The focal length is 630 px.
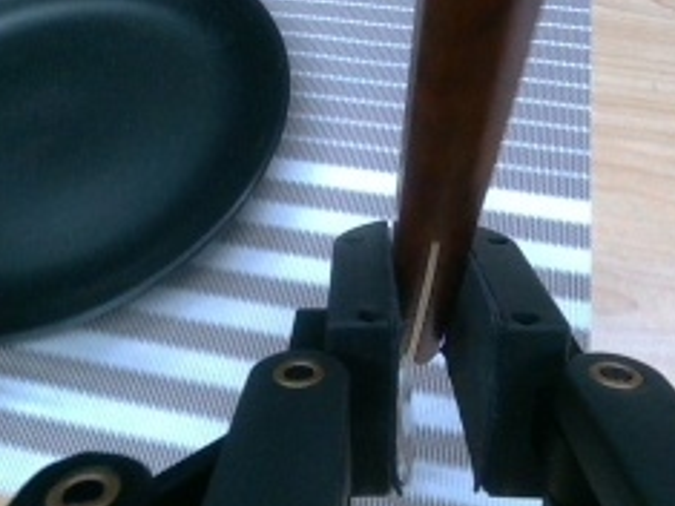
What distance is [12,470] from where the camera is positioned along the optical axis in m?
0.21

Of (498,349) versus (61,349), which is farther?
(61,349)

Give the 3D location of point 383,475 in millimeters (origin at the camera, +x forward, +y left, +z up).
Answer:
(83, -6, -30)

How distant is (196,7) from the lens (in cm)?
29.4

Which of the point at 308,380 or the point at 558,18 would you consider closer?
the point at 308,380

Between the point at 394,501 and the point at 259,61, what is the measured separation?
0.18m

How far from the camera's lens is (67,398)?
22.5 cm

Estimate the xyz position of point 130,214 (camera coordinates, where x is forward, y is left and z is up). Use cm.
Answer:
(25.0, 8.2, 1.5)

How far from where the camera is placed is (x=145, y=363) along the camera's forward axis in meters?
0.23

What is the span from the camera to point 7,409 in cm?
22.5

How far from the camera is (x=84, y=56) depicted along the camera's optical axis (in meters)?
0.29

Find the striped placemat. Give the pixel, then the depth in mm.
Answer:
(552,79), 281 mm

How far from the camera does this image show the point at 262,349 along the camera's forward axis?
0.23m

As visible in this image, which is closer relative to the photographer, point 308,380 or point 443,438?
point 308,380

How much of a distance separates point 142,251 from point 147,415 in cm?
5.9

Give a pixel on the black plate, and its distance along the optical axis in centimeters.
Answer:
[10, 133], 27.5 centimeters

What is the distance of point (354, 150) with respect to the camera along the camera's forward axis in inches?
10.59

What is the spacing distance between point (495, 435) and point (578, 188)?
195 millimetres

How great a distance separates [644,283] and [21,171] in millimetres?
255

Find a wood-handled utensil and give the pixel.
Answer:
[478,47]
